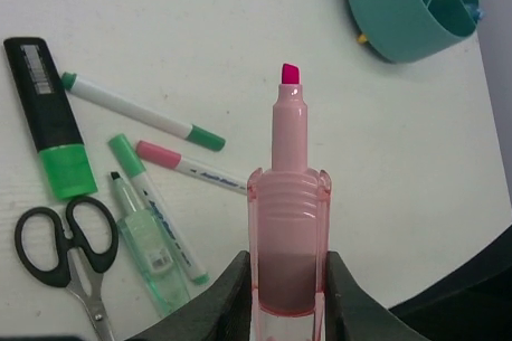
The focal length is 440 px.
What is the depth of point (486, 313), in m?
0.193
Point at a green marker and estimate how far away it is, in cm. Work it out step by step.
Pixel: (81, 86)
Edges: (62, 79), (222, 147)
Apparent size = √((222 - 62)² + (147 - 79)²) = 174 px
Physical size ≈ 12.1 cm
Depth = focal length × physical size / apparent size = 440 × 12.1 / 174 = 30.6 cm
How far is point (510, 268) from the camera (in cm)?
18.3
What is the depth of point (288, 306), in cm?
14.2
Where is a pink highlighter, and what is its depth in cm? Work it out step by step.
Pixel: (288, 195)
Edges: (249, 229), (327, 233)
Apparent size = √((327 - 249)² + (233 - 229)²) = 78 px
Physical size ≈ 2.5 cm
Depth = focal length × physical size / apparent size = 440 × 2.5 / 78 = 14.1 cm
